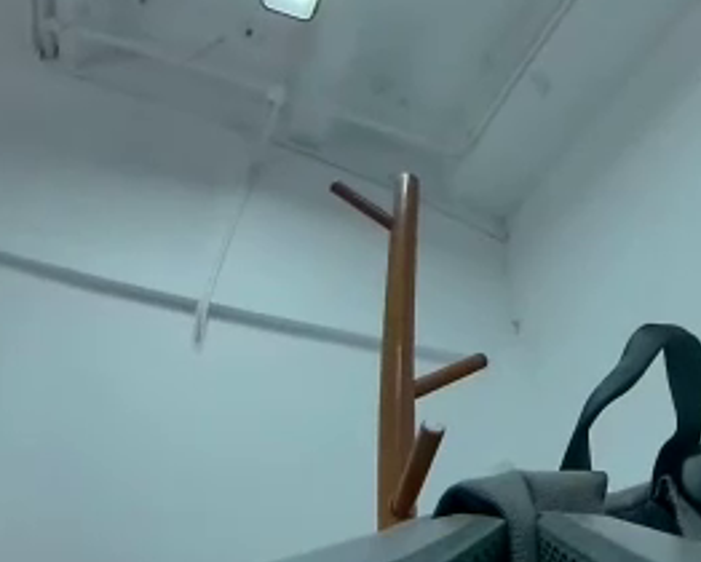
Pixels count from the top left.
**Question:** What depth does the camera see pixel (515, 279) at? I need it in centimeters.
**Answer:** Close to 209.8 cm.

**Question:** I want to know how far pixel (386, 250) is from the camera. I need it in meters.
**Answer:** 2.027 m.

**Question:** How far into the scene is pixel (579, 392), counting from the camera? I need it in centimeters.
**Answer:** It's about 139.7 cm away.

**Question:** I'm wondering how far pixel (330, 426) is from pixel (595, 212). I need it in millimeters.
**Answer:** About 1425 mm.

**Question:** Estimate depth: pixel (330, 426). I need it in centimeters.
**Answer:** Its depth is about 151.5 cm.

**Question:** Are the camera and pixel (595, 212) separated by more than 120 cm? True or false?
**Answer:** True

